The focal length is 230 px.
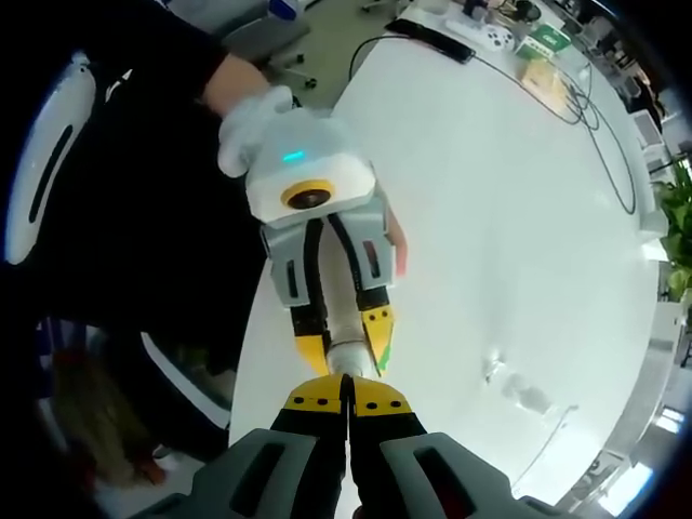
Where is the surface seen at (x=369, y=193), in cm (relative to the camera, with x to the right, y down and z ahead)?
(0.9, -4.8, 14.1)

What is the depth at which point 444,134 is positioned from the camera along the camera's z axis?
23.4 cm

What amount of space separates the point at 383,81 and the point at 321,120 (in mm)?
237

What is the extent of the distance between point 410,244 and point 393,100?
7.56 inches

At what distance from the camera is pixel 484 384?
0.228 m

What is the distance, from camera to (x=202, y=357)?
26.7 centimetres

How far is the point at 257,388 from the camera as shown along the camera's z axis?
224mm

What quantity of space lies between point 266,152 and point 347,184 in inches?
1.73

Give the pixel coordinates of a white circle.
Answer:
(346, 356)

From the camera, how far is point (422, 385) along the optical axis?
0.747 feet

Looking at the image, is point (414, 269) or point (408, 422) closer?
point (408, 422)

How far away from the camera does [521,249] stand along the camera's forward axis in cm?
23.3

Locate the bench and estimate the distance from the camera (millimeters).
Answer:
(487,215), 233 millimeters

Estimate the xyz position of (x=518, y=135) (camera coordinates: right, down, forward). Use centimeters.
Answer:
(24.4, -19.9, 23.7)

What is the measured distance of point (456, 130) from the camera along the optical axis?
235mm

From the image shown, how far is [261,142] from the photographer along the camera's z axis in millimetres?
92

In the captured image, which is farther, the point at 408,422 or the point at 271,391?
the point at 271,391

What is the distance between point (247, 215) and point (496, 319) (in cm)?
32.2

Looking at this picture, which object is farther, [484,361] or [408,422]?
[484,361]
